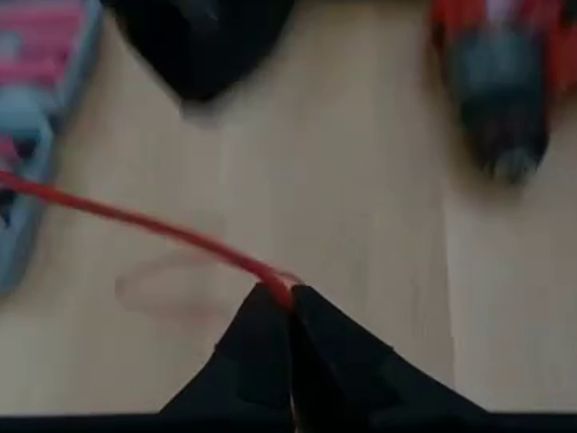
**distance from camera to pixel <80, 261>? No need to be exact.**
31 centimetres

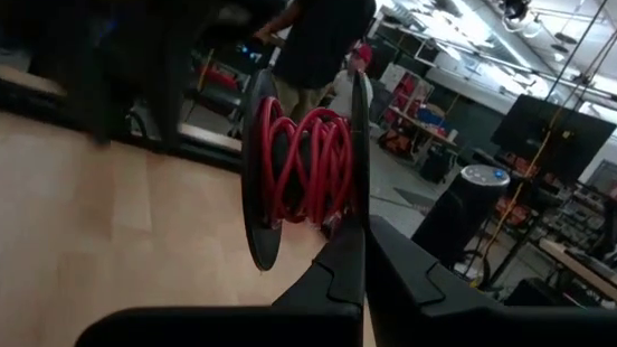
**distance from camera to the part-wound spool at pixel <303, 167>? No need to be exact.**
12 centimetres

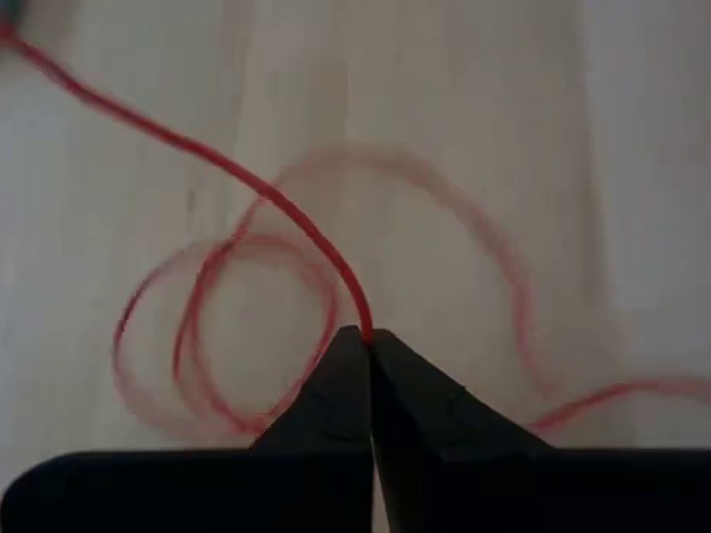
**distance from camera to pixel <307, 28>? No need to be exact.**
20 centimetres

